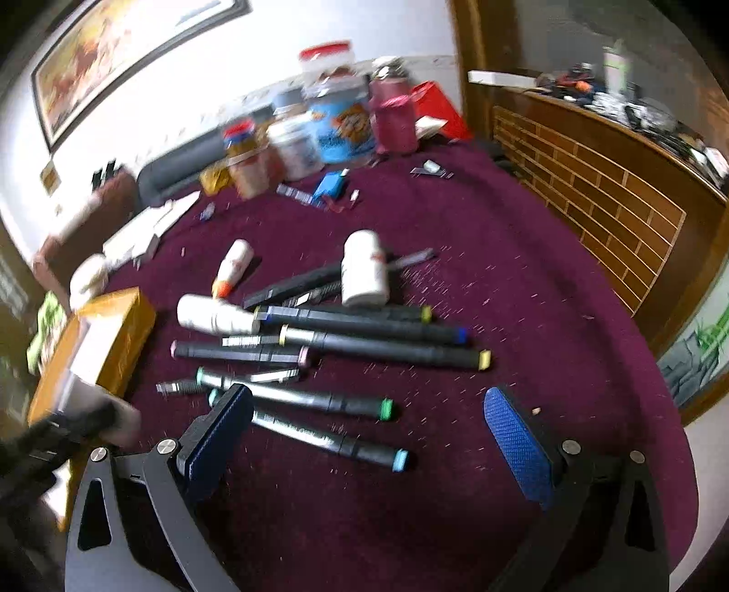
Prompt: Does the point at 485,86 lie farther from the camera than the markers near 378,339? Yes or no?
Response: Yes

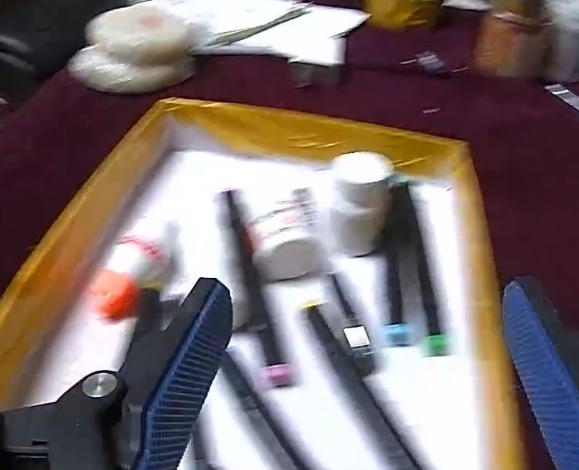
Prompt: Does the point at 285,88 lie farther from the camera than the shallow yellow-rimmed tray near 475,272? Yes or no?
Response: Yes

